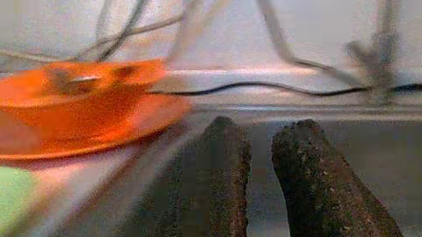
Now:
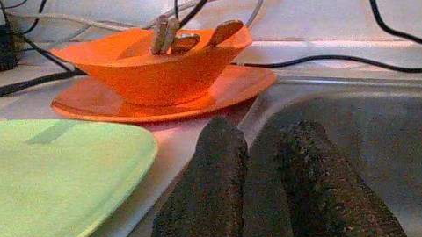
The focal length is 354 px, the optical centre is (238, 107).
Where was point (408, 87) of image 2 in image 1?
[311, 111]
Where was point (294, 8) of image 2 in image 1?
[212, 39]
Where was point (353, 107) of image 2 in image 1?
[264, 131]
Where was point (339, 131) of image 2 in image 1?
[252, 153]
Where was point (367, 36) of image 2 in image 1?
[278, 65]
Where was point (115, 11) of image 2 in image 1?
[40, 43]
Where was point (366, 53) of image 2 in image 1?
[280, 80]
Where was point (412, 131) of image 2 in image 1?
hidden
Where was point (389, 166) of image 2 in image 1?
hidden
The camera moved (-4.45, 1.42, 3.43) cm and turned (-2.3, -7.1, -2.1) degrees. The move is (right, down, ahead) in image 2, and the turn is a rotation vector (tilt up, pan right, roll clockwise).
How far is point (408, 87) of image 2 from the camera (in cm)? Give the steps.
Same point in image 1: (311, 111)
Lens distortion: small
Without the rotation = (311, 111) rotated by (2.3, 7.1, 2.1) degrees = (358, 100)
Parallax in x = 358 - 408 = -50 px
Pixels from centre = 358 - 238 = 120 px
Depth = (focal length * move right - pixels from centre * move ahead) / parallax = (354 * (-4.45) - 120 * 3.43) / (-50) = (-1575.3 - 411.6) / (-50) = -1986.9 / (-50) = 39.7 cm
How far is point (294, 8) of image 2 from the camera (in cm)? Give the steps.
Same point in image 1: (212, 39)
Lens distortion: small
Without the rotation = (212, 39) rotated by (2.3, 7.1, 2.1) degrees = (259, 24)
Parallax in x = 259 - 294 = -35 px
Pixels from centre = 259 - 238 = 21 px
Depth = (focal length * move right - pixels from centre * move ahead) / parallax = (354 * (-4.45) - 21 * 3.43) / (-35) = (-1575.3 - 72.03) / (-35) = -1647.33 / (-35) = 47.1 cm
